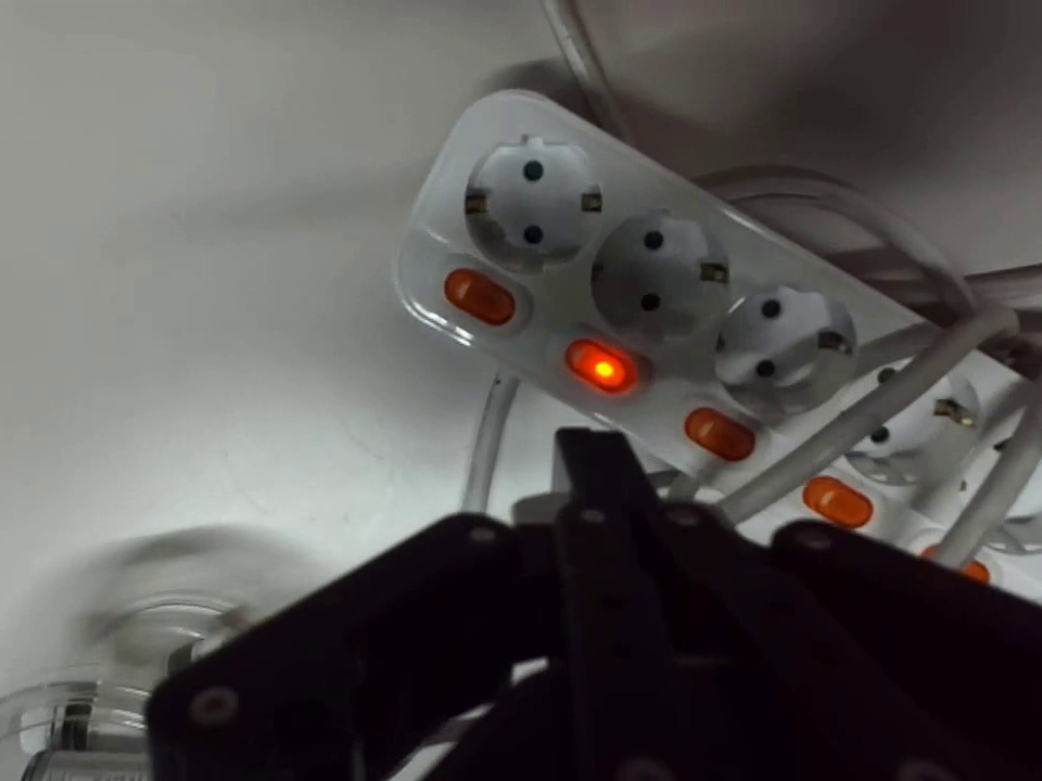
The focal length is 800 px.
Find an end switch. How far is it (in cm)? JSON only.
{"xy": [480, 296], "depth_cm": 24.3}
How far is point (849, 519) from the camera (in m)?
0.25
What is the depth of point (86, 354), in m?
0.29
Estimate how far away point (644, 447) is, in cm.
25.1
